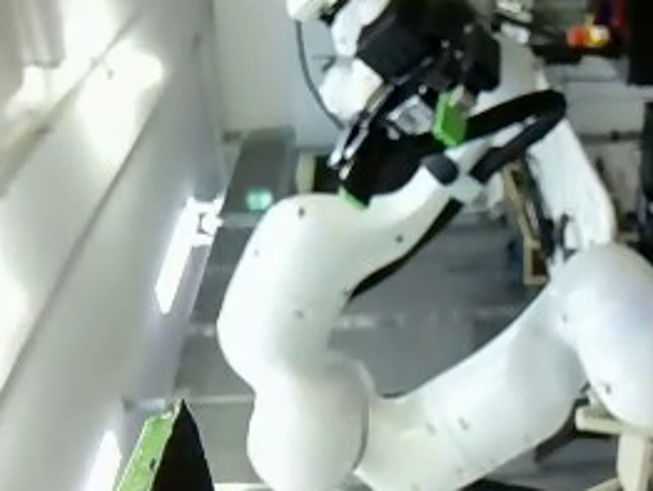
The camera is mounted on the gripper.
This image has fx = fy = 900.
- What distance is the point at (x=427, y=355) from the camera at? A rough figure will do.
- approximately 467 cm
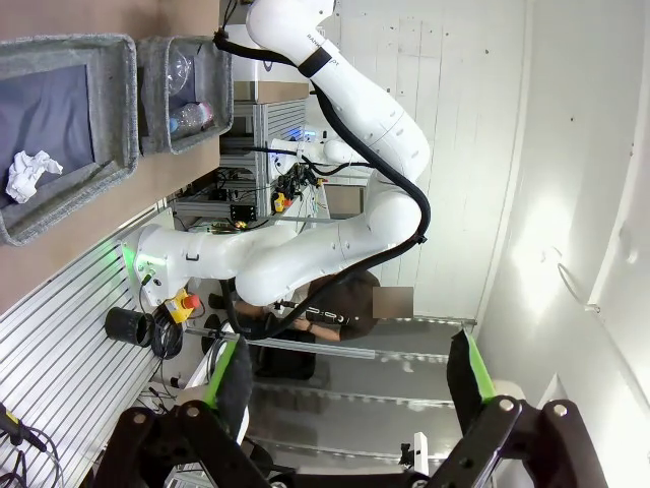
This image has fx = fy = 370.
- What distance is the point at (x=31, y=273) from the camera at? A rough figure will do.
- approximately 39 cm
